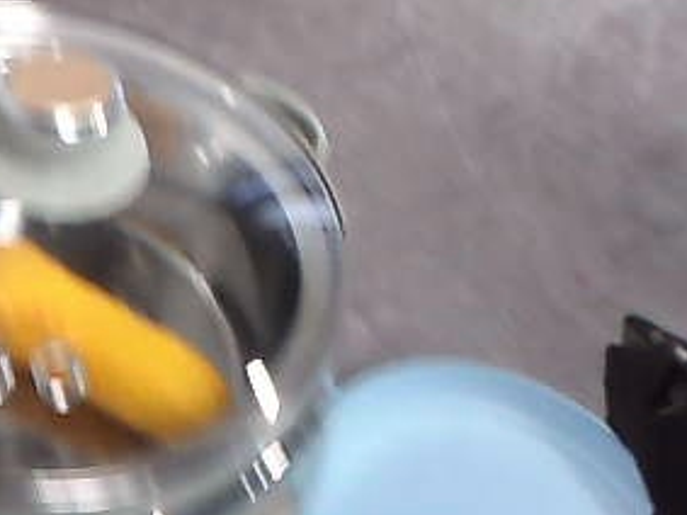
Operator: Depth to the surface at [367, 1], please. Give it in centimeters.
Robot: It's about 84.4 centimeters away.
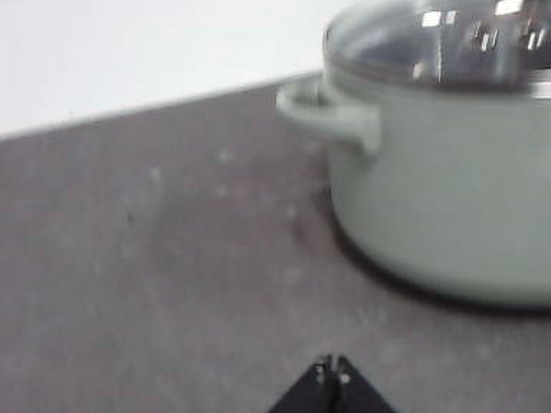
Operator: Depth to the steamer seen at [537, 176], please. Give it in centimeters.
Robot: It's about 29.1 centimeters away.
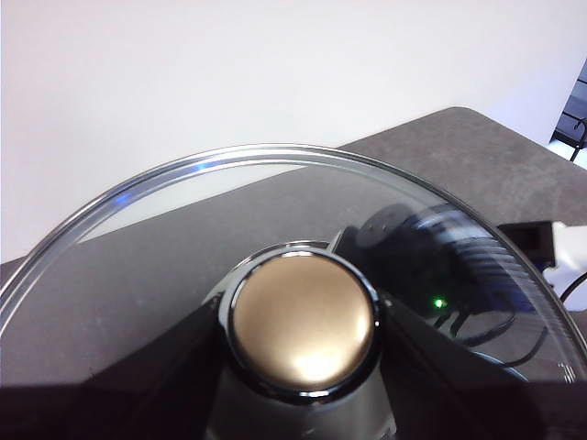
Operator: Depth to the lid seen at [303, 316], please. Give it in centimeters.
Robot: It's about 10.6 centimeters away.
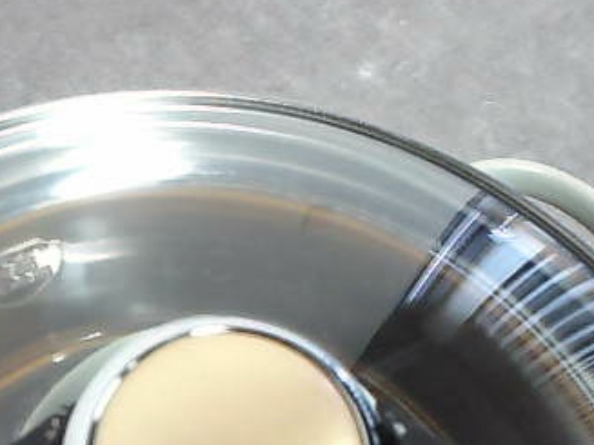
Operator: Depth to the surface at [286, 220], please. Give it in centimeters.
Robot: It's about 21.7 centimeters away.
